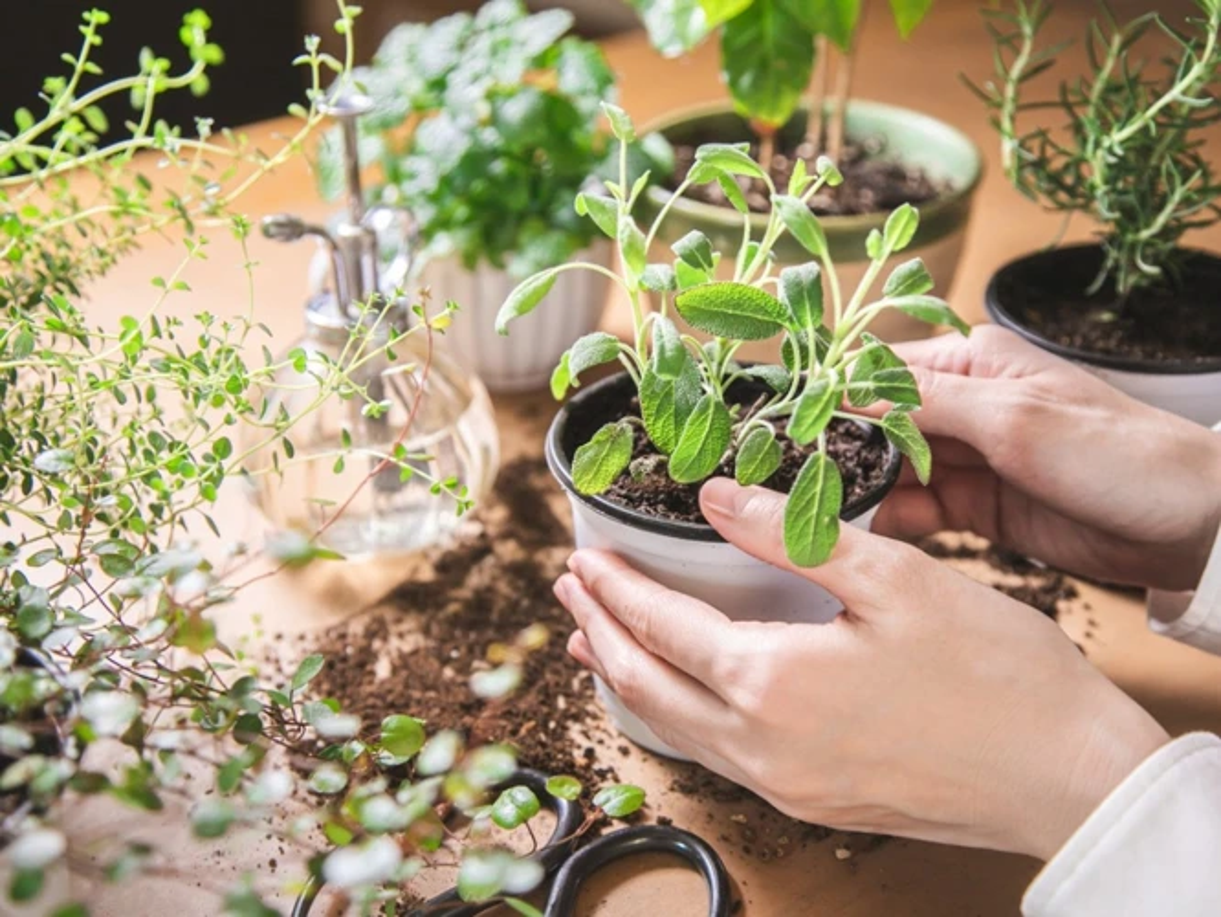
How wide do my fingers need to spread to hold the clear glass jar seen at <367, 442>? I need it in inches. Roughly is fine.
Roughly 4 inches.
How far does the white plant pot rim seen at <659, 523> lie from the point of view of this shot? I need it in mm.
590 millimeters.
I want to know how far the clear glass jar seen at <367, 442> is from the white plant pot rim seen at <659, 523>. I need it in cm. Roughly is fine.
roughly 19 centimeters
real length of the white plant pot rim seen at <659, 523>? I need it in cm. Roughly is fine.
It's 10 centimeters long.
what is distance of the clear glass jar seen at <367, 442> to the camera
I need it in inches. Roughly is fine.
The depth is 29 inches.
